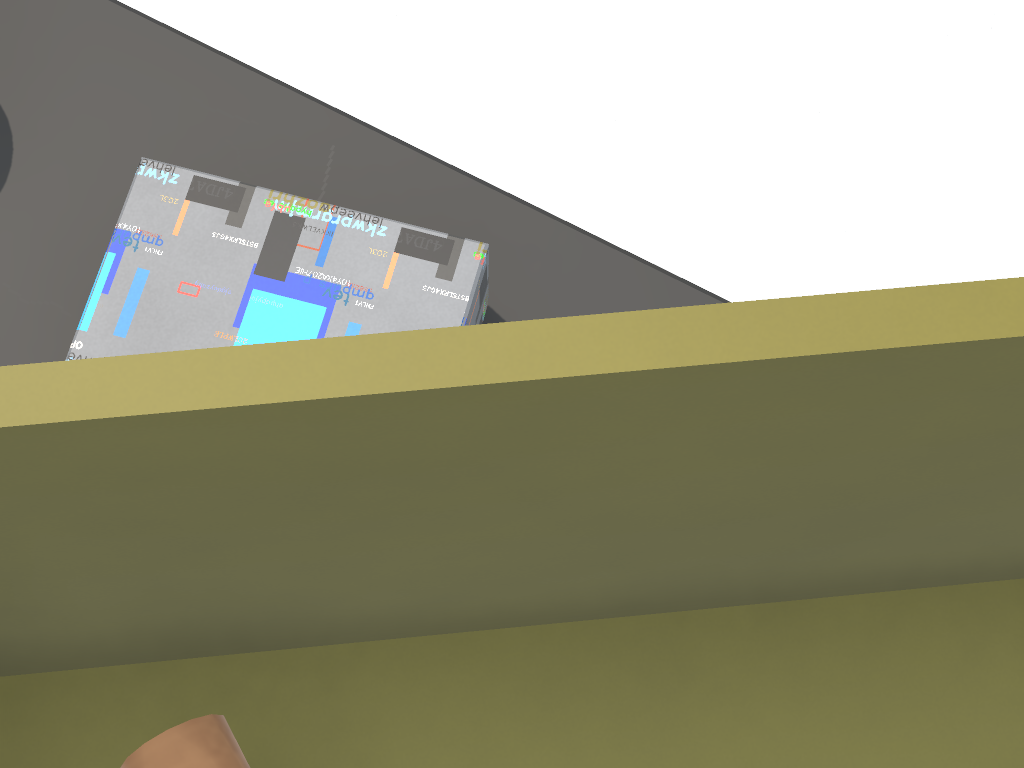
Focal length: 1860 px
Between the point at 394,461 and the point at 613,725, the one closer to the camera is the point at 394,461.
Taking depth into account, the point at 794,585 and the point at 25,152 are 225 mm apart.
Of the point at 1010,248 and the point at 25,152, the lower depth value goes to the point at 25,152.
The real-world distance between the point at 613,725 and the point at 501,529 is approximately 93 mm.
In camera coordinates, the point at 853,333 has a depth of 284 mm.
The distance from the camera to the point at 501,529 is 357 mm.
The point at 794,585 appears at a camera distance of 426 mm.
